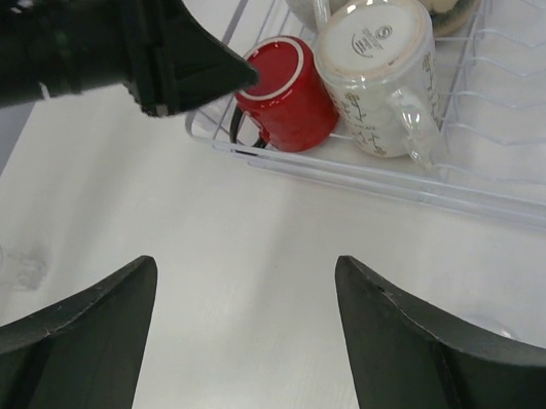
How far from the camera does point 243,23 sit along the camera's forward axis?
0.571m

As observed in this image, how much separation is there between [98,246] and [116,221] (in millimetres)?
42

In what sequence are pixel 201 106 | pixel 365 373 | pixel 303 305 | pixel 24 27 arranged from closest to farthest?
1. pixel 365 373
2. pixel 24 27
3. pixel 201 106
4. pixel 303 305

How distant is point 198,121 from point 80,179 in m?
0.221

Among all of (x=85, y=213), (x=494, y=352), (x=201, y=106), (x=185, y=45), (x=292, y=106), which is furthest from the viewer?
(x=85, y=213)

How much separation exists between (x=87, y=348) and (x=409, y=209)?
1.130 ft

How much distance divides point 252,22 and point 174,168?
23.4 cm

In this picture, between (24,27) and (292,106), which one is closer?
(24,27)

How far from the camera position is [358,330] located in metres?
0.120

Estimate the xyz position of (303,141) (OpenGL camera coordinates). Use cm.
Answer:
(3.1, 6.5, -41.7)

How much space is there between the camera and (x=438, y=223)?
369 mm

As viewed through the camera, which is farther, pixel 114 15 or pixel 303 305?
pixel 303 305

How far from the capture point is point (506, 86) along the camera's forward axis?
1.272 ft

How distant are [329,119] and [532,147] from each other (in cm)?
18.0

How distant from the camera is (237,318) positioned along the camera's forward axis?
0.418m

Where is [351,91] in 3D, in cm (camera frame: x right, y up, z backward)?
(5.7, 8.3, -29.9)

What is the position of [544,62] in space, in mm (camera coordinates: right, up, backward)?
(251, 132, -382)

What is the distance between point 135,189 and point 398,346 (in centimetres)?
50.7

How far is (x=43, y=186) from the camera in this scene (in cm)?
63.4

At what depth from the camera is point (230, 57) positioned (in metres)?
0.299

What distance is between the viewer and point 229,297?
0.429 metres

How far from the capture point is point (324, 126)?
0.410 meters
